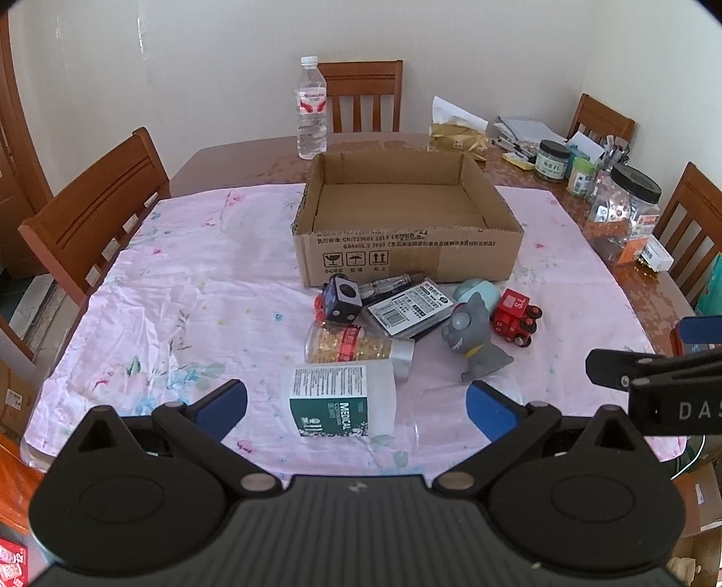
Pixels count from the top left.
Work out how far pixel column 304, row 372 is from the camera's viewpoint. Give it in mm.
Around 237 mm

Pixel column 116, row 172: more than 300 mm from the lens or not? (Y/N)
Y

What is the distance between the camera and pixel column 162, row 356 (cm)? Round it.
Around 31 cm

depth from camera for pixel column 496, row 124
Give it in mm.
Around 1221 mm

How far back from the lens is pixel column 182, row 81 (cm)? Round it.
Around 107 cm

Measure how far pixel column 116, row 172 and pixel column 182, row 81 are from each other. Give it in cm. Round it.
Around 93 cm

